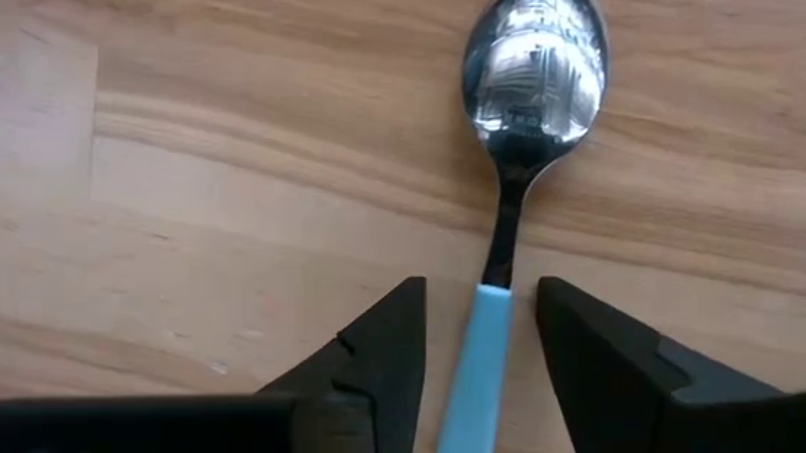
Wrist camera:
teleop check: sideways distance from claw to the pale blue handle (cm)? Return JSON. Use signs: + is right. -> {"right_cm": -0.5}
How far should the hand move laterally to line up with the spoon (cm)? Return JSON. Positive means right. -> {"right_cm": 0.8}
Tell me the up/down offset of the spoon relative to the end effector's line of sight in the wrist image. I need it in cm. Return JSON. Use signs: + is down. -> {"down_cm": -5.2}
